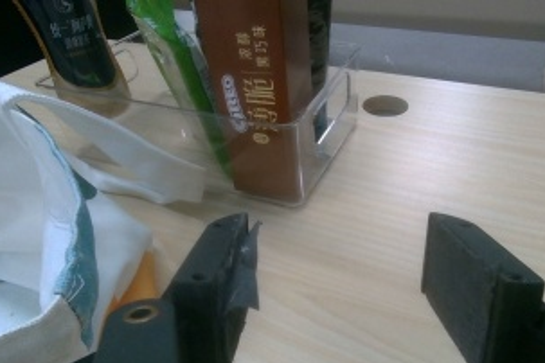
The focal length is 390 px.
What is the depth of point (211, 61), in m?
0.247
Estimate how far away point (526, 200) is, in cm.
30.4
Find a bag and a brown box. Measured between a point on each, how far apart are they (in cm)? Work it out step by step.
Bag: pixel (33, 252), depth ≈ 29.1 cm
Brown box: pixel (252, 31), depth ≈ 22.6 cm
Difference across the image ≈ 21.9 cm
Depth difference = 29.1 - 22.6 = 6.5 cm
Total distance = √(difference across the image² + depth difference²) = √(21.9² + 6.5²) = 22.8 cm
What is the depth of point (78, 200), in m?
0.139
